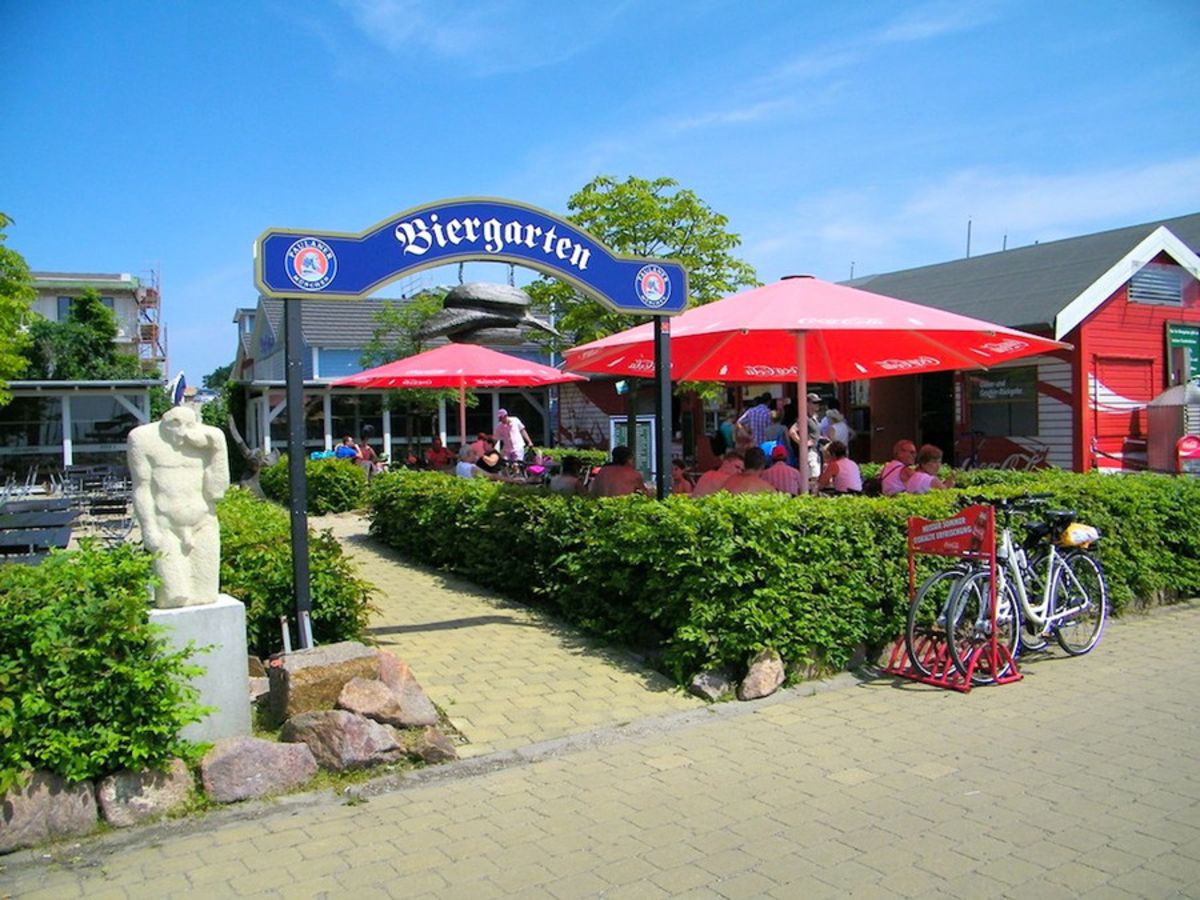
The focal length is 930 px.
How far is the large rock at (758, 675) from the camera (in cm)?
578.9
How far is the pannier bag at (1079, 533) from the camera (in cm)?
668.4
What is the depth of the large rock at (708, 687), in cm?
580.1
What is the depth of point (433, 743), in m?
4.730
